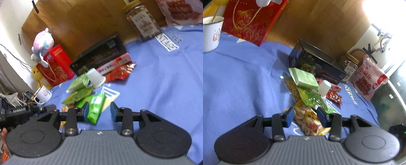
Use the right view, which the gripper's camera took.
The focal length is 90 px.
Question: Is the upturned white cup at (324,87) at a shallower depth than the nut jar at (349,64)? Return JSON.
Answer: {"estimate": true}

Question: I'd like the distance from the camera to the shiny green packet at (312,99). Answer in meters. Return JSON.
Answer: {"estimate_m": 0.202}

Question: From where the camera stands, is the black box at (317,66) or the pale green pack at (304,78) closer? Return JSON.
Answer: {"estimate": "pale green pack"}

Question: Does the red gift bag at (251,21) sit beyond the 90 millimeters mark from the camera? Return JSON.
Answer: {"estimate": true}

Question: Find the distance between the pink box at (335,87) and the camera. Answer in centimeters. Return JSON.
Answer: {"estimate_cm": 34.0}

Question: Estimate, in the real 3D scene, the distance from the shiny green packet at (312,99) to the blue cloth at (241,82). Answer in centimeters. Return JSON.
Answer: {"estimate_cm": 15.5}

